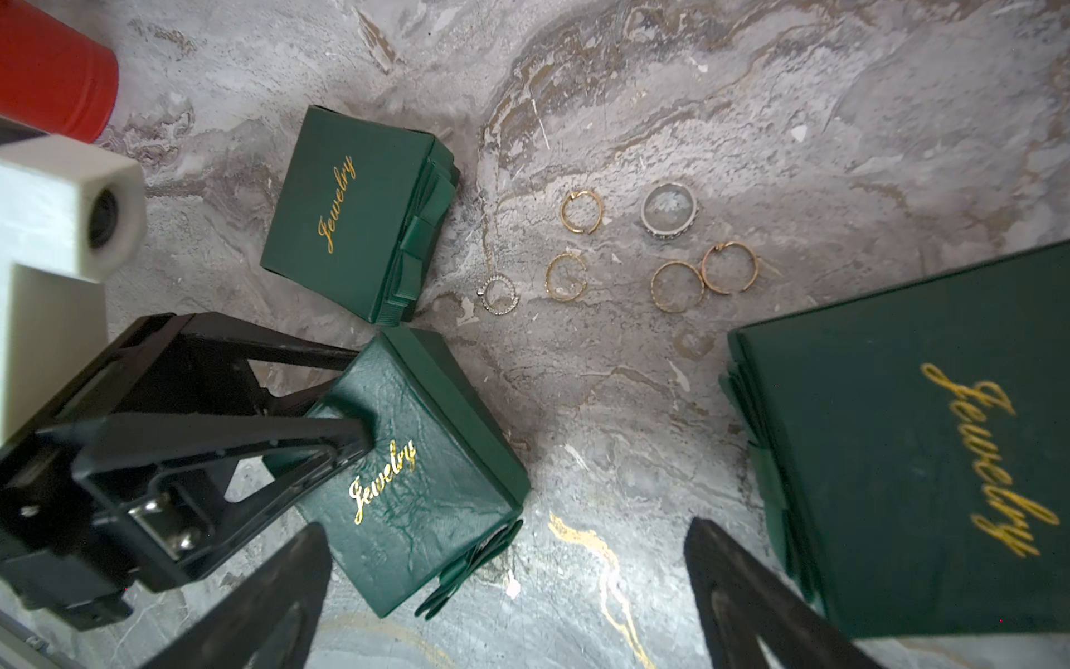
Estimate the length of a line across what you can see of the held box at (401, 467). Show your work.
Actual size ≈ 9.2 cm
Endpoints: (337, 379), (476, 569)
Size in the image = sqrt((476 - 337)^2 + (569 - 379)^2) = 235 px
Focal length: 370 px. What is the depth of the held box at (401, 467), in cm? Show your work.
Distance = focal length * actual size / size in the image = 370 * 9.2 / 235 = 14.5 cm
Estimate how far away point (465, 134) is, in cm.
20.3
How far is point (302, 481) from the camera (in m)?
0.146
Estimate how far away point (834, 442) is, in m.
0.106
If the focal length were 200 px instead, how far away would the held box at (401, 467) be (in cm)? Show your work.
Distance = focal length * actual size / size in the image = 200 * 9.2 / 235 = 7.8 cm
